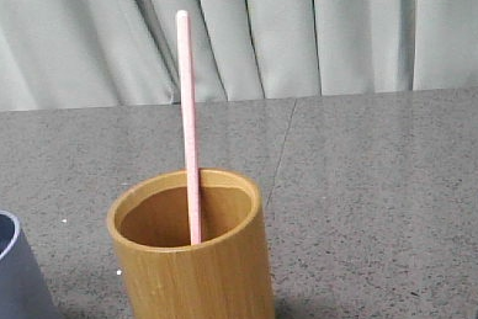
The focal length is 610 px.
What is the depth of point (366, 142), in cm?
63.1
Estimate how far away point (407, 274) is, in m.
0.450
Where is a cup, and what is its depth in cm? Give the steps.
Pixel: (201, 299)
Opposite edges: (132, 307), (271, 291)
Size in pixels = √((271 − 132)² + (307 − 291)²) = 140 px
Physical size ≈ 7.6 cm
Depth = focal length × physical size / size in pixels = 610 × 7.6 / 140 = 33.1 cm
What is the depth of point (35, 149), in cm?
72.0
